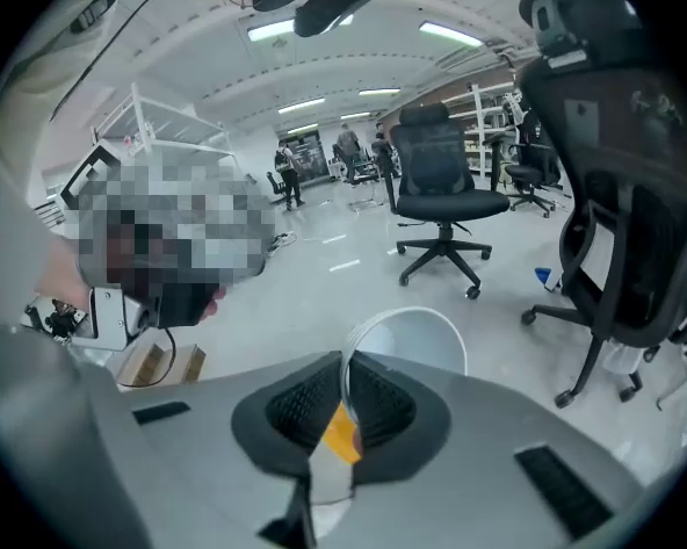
<question>Compute the depth of the spot at (373, 146) in camera coordinates.
A) 69.4 cm B) 32.1 cm</question>
<answer>A</answer>
<question>Who's farther from the camera here, the spot at (469, 130) or the spot at (362, 300)?
A) the spot at (362, 300) B) the spot at (469, 130)</question>
<answer>B</answer>
<question>Which lies at a shorter distance from the camera: the spot at (193, 258) or the spot at (277, 341)?
A) the spot at (193, 258) B) the spot at (277, 341)</question>
<answer>A</answer>
<question>the spot at (338, 229) further than 90 cm from cam
A) No B) Yes</question>
<answer>B</answer>
<question>From the camera, how far is the spot at (395, 206)?
A) 95.8 cm B) 208.5 cm C) 141.3 cm D) 307.7 cm</question>
<answer>A</answer>
<question>If I drew a straight line from the spot at (338, 229) to the spot at (362, 300), how long would it be?
A) 238.8 cm B) 125.6 cm C) 454.2 cm</question>
<answer>B</answer>
<question>Give the 3D distance separating the spot at (193, 258) and the spot at (373, 146).
A) 262.2 cm B) 86.1 cm C) 49.4 cm D) 150.3 cm</question>
<answer>B</answer>
